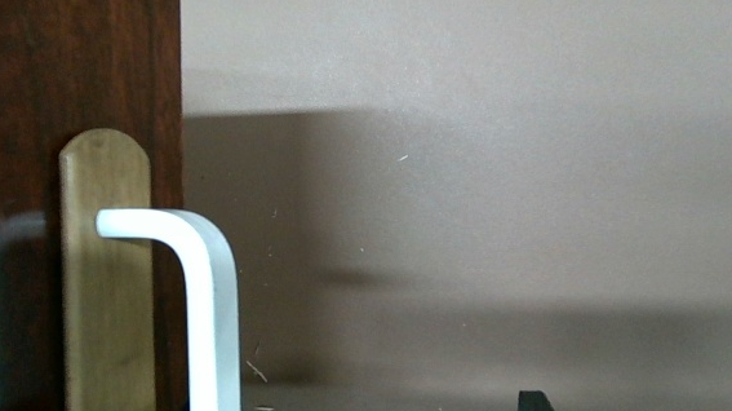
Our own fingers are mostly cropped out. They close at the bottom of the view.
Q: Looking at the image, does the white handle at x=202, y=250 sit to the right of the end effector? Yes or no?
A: no
